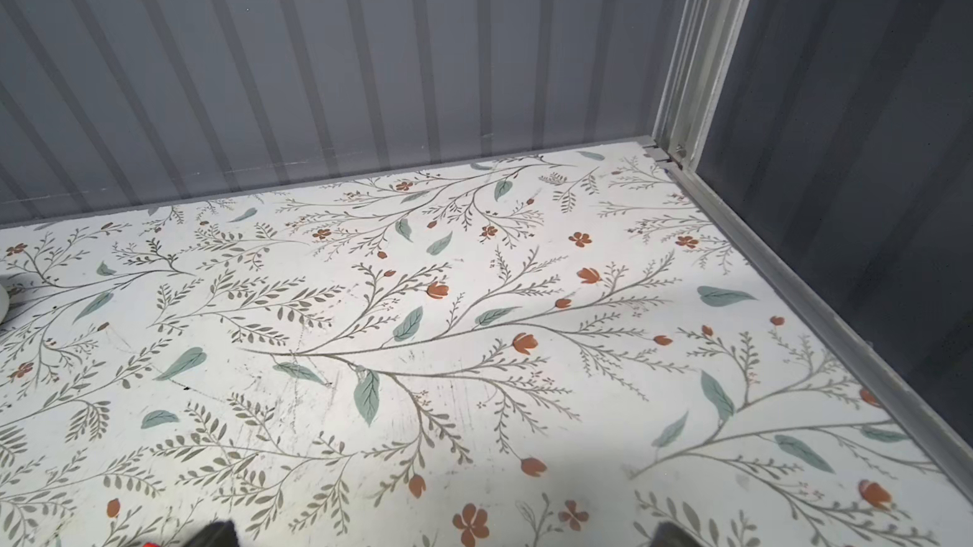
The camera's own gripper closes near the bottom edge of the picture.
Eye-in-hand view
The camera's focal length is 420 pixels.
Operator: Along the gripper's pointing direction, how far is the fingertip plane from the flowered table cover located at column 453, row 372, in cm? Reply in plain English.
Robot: The flowered table cover: 14.5 centimeters.
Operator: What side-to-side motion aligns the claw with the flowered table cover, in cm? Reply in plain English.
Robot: Estimate: 0.9 centimeters right.
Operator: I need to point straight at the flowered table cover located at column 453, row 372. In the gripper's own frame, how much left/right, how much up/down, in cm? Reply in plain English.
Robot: Shift 0.9 centimeters right and 5.7 centimeters down.
